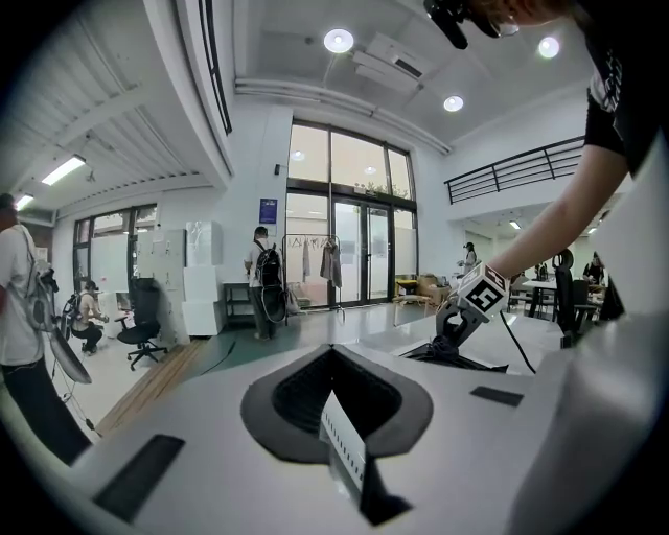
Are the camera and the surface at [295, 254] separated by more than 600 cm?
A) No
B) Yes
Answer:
A
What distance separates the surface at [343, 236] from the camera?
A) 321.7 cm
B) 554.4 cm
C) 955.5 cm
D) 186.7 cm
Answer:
A
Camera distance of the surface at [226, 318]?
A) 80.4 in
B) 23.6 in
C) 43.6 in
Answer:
A
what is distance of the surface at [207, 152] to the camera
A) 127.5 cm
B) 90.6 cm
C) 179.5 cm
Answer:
A
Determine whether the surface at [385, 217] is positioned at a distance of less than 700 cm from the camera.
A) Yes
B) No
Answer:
A
